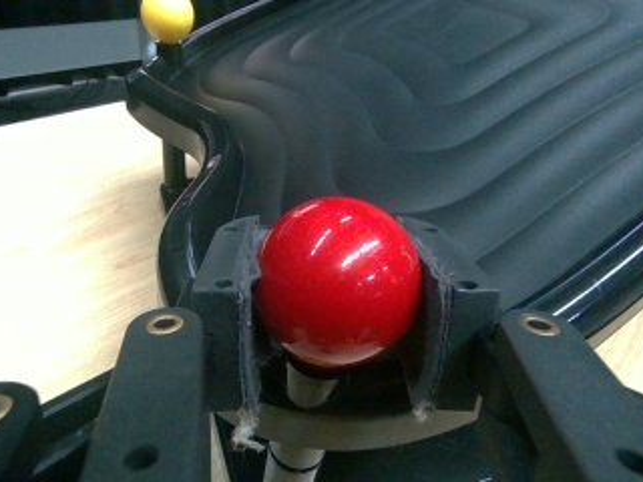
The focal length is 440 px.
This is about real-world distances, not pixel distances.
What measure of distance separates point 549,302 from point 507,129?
92mm

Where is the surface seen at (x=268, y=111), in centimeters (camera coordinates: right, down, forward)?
(-2.7, -6.4, 21.6)

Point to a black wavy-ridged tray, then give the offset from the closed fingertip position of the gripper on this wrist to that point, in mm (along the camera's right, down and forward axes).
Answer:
(503, 131), offset (70, -50, 62)

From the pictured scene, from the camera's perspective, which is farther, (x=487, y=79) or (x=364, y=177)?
(x=487, y=79)

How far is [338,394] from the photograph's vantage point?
0.10 m

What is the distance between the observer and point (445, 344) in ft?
0.26

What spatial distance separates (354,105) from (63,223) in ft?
0.73

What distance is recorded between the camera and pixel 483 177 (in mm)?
162

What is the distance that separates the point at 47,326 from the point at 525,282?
9.11 inches

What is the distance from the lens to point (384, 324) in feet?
0.26

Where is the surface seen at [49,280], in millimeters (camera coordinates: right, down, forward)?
(-165, 24, 251)

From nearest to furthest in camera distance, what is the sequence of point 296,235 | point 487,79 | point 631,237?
point 296,235
point 631,237
point 487,79

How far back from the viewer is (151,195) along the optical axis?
1.108ft

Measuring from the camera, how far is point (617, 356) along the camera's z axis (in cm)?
27.7

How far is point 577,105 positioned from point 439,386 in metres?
0.15

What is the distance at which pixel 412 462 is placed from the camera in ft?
0.63

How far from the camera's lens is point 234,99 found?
9.09 inches

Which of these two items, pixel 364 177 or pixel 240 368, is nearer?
pixel 240 368
